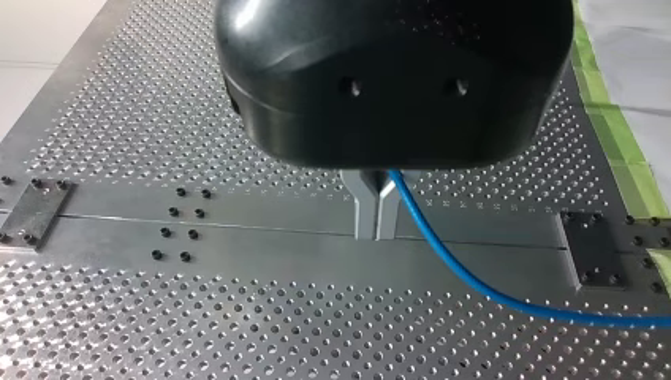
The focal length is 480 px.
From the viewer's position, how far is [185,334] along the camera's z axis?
1.511 ft

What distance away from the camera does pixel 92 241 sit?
528 millimetres

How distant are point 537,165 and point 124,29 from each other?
0.683m

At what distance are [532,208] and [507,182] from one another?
0.150 ft

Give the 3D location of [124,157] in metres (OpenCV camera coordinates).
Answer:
(-0.274, -0.060, 0.611)

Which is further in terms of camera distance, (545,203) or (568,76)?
(568,76)

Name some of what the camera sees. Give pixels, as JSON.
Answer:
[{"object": "cable", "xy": [461, 274]}]

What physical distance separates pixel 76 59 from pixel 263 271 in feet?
1.636

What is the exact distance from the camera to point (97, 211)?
0.554 meters

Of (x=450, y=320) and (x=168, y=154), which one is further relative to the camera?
(x=168, y=154)

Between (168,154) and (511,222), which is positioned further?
(168,154)

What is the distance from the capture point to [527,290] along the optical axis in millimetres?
501

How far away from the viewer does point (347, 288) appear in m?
0.500

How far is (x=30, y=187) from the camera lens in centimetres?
56.9

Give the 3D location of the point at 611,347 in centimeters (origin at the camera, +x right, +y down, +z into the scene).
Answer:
(25.9, 13.6, 46.1)

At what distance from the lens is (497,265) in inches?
20.49

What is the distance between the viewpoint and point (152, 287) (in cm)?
49.3

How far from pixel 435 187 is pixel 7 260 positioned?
1.587ft
